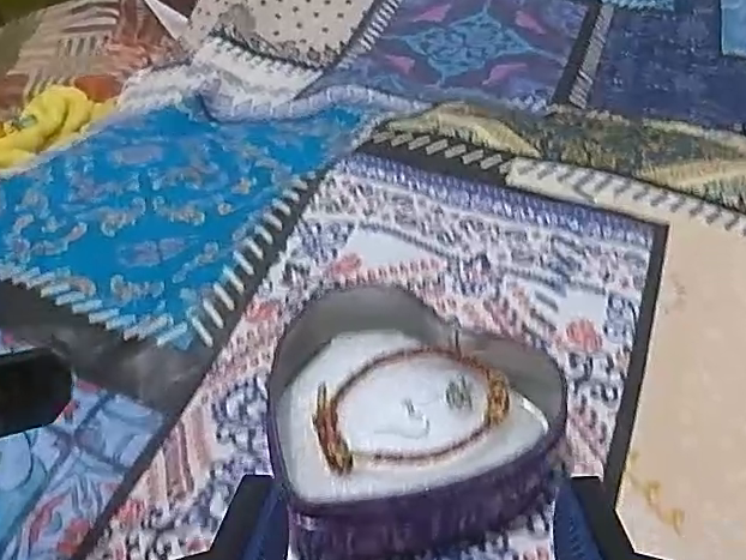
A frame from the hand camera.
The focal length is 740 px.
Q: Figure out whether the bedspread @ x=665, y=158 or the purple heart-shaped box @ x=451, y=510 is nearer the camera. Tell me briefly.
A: Closer: the purple heart-shaped box
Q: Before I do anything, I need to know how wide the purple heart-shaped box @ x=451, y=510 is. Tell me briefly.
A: About 9.5 centimeters across.
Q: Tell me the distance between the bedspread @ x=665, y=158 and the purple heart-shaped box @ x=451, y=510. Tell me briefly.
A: 26.5 centimeters
